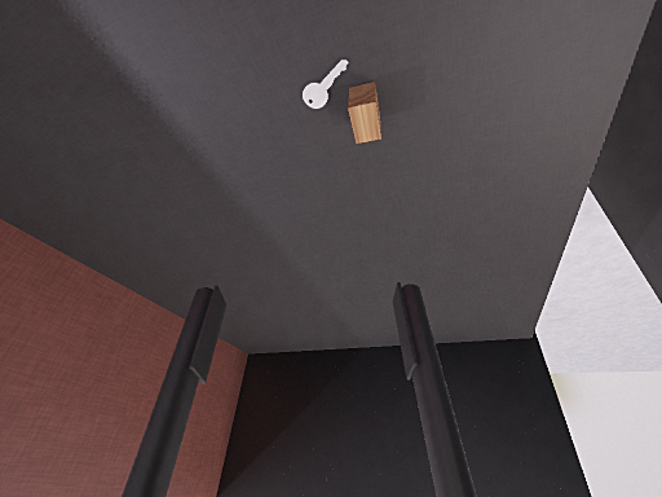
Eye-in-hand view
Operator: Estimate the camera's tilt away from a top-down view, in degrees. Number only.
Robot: 54
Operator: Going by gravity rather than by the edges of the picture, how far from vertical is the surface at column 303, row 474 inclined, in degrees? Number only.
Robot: 0
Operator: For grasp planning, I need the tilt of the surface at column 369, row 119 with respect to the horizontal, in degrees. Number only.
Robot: 0
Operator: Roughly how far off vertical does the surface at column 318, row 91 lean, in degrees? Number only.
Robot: 89
